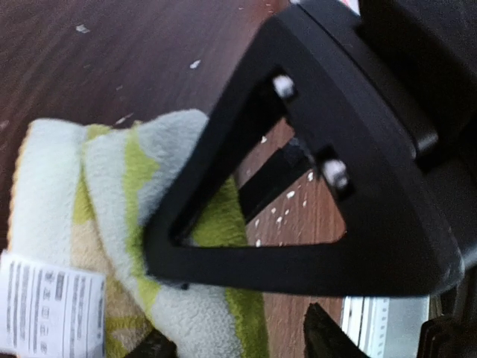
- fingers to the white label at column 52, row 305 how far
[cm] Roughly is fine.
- 8 cm
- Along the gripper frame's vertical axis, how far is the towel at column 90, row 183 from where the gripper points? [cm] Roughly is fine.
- 6 cm up
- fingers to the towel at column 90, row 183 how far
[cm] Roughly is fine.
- 8 cm
